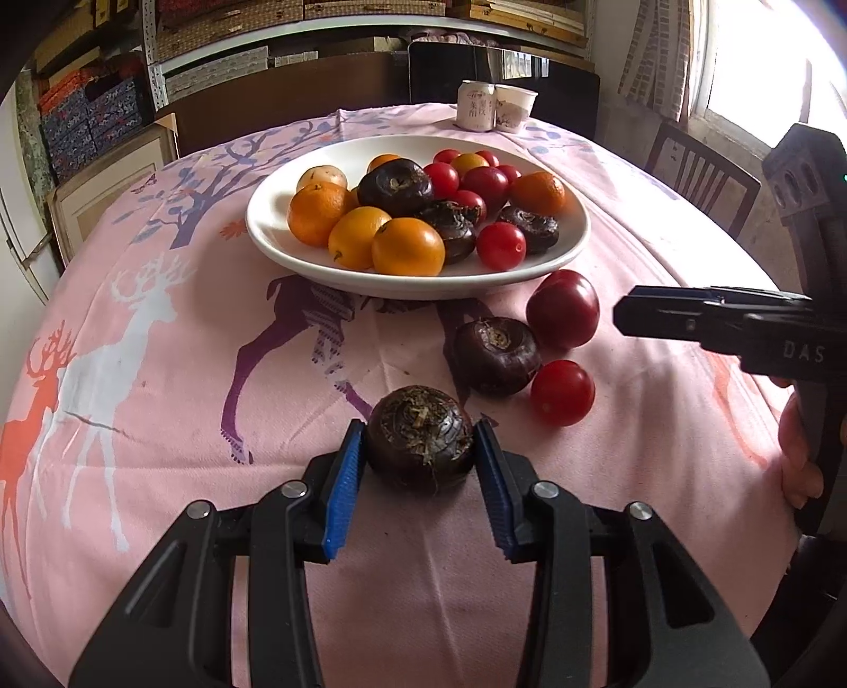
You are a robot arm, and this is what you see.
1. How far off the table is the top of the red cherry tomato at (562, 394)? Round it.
1 inch.
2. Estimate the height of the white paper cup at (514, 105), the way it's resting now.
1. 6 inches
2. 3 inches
2
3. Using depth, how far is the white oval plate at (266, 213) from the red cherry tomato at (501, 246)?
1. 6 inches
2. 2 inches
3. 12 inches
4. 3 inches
1
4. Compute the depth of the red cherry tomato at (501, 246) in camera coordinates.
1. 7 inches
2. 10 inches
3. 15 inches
1
